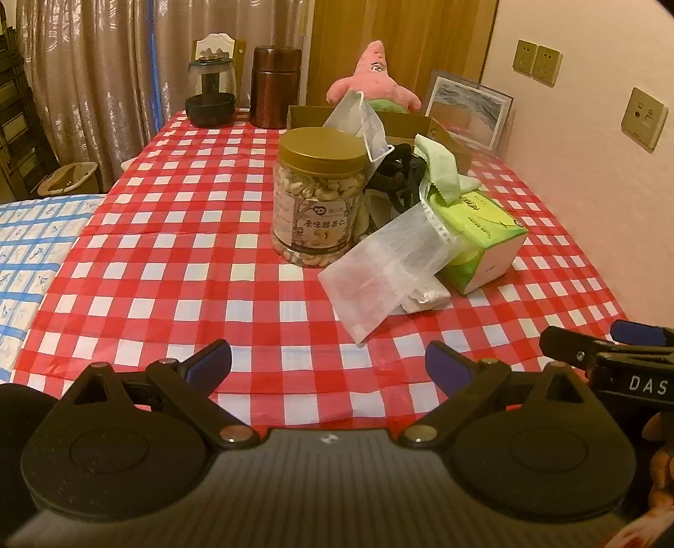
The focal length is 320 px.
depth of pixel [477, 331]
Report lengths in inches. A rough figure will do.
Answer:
12
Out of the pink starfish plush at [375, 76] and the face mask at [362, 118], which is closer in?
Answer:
face mask
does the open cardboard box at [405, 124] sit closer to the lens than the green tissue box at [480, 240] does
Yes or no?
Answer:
No
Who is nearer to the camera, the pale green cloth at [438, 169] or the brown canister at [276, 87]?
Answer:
pale green cloth
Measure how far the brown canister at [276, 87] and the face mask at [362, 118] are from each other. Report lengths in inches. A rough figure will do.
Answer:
16
